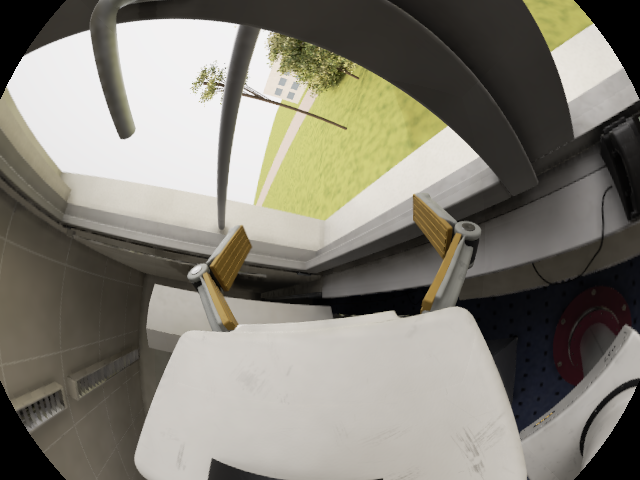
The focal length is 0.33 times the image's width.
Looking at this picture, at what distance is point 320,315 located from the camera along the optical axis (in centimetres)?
94.3

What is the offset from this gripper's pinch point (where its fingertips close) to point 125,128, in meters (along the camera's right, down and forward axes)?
(-0.165, -0.076, -0.070)

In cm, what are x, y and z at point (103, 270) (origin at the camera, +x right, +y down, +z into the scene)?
(-189.2, 26.6, 112.5)

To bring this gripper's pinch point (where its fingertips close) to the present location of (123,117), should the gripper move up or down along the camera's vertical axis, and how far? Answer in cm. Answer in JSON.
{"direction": "up", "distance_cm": 8.0}

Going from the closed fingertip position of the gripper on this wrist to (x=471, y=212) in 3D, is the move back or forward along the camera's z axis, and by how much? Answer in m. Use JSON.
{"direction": "forward", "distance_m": 0.164}

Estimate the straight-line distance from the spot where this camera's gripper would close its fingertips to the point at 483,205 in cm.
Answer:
32.9

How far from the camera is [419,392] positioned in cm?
3.2

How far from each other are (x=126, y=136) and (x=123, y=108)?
1.19 inches

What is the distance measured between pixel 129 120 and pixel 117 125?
0.011m

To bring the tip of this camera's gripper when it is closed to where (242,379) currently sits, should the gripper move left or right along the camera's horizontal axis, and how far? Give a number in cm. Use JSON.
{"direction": "left", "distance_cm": 2.5}

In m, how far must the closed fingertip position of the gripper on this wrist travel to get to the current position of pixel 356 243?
0.437

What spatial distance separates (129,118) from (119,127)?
0.011 metres

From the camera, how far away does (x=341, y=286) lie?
2.816 feet

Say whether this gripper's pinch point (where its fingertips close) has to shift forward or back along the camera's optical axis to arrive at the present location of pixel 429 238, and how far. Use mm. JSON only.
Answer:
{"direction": "back", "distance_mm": 36}

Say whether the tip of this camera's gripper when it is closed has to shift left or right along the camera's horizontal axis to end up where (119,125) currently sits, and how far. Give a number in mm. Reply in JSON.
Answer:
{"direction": "left", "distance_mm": 166}

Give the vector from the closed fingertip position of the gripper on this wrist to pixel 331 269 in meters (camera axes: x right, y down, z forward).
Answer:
(0.047, 0.152, 0.796)

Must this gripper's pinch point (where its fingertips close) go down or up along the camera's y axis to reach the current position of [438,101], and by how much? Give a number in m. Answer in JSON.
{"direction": "up", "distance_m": 0.112}

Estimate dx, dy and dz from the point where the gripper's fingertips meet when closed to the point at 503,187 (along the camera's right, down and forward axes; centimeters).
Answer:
(29.3, -7.0, 7.2)

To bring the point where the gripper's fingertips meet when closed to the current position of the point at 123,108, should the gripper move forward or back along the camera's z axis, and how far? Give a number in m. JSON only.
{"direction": "back", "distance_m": 0.086}

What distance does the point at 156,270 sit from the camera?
156.9cm
